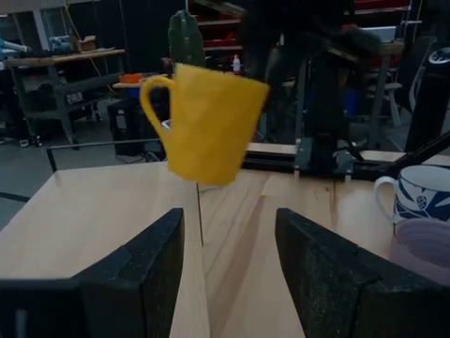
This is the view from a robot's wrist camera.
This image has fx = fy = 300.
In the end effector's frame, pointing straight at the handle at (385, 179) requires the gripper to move down.
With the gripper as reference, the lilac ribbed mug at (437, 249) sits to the right.
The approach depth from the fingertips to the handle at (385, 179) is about 32.4cm.
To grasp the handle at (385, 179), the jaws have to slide right.
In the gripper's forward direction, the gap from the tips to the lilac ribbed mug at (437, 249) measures 18.4cm.
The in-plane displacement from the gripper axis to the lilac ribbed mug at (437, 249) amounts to 24.1cm right and 13.6cm down.
